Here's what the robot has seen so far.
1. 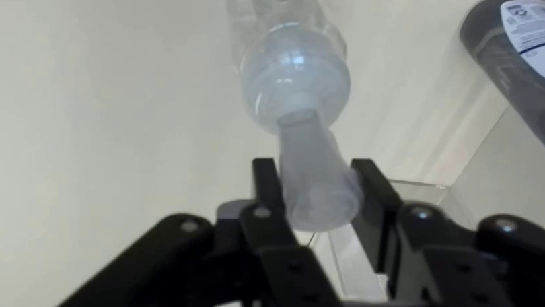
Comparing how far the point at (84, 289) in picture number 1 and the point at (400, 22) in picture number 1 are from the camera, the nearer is the point at (84, 289) in picture number 1.
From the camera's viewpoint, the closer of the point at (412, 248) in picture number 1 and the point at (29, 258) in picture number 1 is the point at (412, 248) in picture number 1.
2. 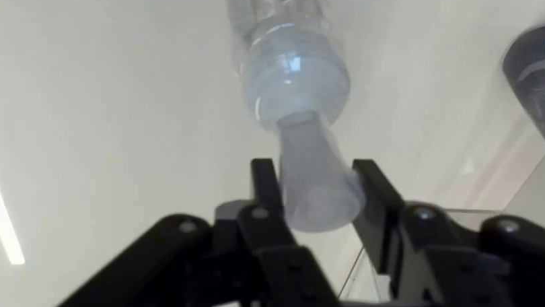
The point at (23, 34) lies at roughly 307 millimetres from the camera.
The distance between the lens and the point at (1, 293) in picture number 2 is 535 millimetres.
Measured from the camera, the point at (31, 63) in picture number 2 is 323 millimetres away.
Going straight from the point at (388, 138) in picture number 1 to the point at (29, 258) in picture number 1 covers 400 millimetres.
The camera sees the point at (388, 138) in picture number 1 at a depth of 456 millimetres.
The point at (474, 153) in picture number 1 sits 480 millimetres from the camera.
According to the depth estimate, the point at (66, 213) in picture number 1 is 484 millimetres from the camera.
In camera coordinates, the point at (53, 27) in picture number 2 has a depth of 306 millimetres.
